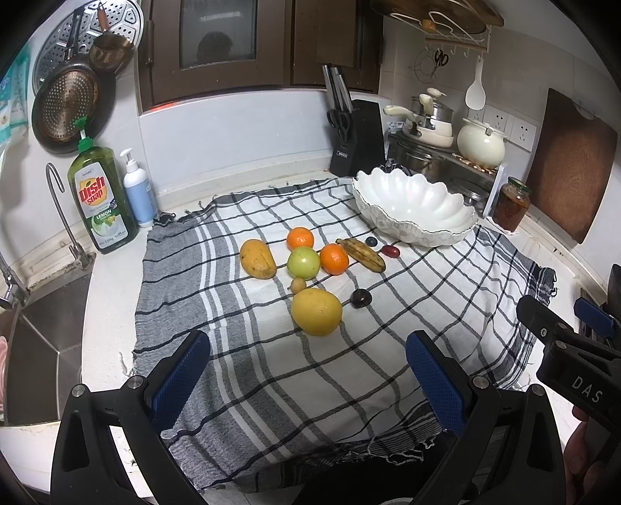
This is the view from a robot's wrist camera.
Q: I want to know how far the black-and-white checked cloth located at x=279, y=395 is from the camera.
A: 227 millimetres
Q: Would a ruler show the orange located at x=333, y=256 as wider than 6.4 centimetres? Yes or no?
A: no
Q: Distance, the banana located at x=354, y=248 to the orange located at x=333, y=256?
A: 58 millimetres
